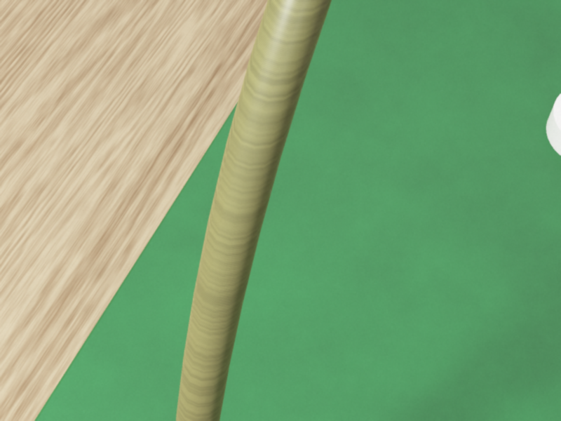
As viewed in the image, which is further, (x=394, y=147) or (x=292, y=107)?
(x=394, y=147)

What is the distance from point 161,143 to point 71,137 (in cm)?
13.6

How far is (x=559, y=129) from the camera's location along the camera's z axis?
67.6 cm

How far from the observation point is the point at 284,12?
231 millimetres

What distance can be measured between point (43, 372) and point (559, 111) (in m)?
0.847

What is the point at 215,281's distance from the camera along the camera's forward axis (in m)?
0.273

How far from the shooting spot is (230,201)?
0.257m

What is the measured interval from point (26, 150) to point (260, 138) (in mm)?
1314

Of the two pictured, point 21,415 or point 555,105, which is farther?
point 21,415

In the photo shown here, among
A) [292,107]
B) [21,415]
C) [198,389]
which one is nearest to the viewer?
[292,107]

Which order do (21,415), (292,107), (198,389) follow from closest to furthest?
(292,107)
(198,389)
(21,415)

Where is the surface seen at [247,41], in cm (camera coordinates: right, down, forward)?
(-5.3, -27.3, 163.7)

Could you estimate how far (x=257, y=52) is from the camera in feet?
0.782

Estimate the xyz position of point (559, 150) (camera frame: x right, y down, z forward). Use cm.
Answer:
(18.9, -4.1, 68.5)

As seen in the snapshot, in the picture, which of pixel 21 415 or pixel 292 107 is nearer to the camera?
pixel 292 107

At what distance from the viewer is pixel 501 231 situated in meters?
0.652

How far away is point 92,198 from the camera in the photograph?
4.793 ft

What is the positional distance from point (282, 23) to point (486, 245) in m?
0.439

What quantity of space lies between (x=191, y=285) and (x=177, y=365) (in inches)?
2.14

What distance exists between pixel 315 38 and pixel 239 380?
381mm

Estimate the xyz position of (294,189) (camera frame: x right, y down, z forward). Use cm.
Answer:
(0.9, -1.4, 66.5)

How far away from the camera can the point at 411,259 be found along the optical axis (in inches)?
25.14

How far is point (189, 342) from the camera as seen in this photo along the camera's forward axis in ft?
0.968
